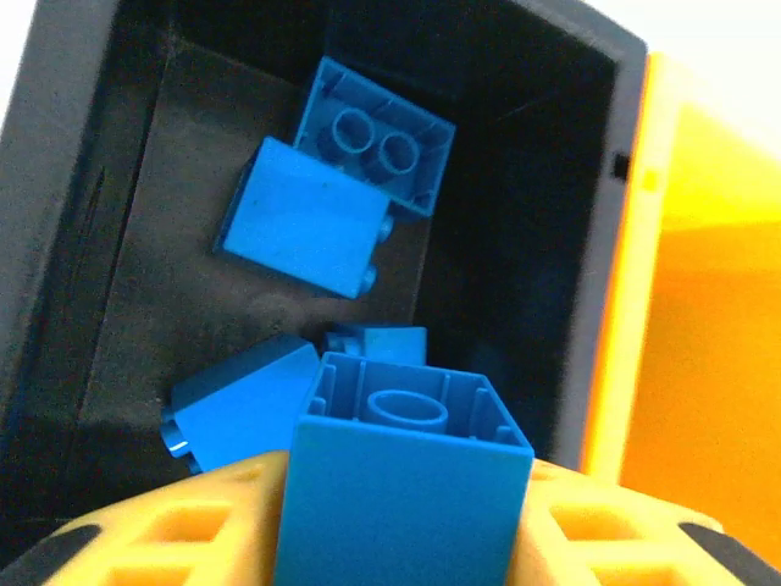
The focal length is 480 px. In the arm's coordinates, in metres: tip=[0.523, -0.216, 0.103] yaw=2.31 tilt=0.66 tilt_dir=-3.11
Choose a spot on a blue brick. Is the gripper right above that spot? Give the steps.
Blue brick: at (410, 457)
Spot straight below the gripper: (387, 475)
Error right in the picture ≈ -0.011 m, after correcting for the viewing angle (in raw pixels, the point is right of the landing spot)
Error up in the picture ≈ 0.013 m
Picture right, in the arm's axes = (cos(yaw), sin(yaw)) = (cos(2.31), sin(2.31)) = (-0.674, 0.739)
Picture up, in the arm's axes = (-sin(yaw), cos(yaw)) = (-0.739, -0.674)
Move = error right × picture right + error up × picture up = -0.011 × (-0.674, 0.739) + 0.013 × (-0.739, -0.674) = (-0.002, -0.017) m
Target = tip + move = (0.523, -0.216) + (-0.002, -0.017) = (0.521, -0.233) m
Length of the move = √((-0.002)² + (-0.017)²) = 0.017 m
Lined up (within 0.02 m)? 0.017 < 0.02, so yes
